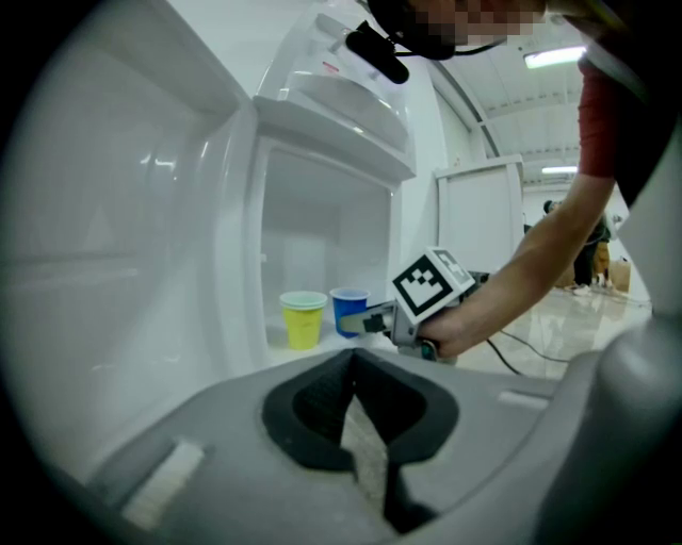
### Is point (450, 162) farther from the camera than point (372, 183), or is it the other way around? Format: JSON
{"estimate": "point (450, 162)"}

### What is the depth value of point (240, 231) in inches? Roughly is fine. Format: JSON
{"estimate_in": 6}

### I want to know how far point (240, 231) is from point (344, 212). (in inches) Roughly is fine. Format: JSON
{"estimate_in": 12}

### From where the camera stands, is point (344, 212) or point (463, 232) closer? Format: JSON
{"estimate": "point (344, 212)"}

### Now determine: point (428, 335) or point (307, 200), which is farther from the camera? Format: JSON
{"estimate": "point (307, 200)"}

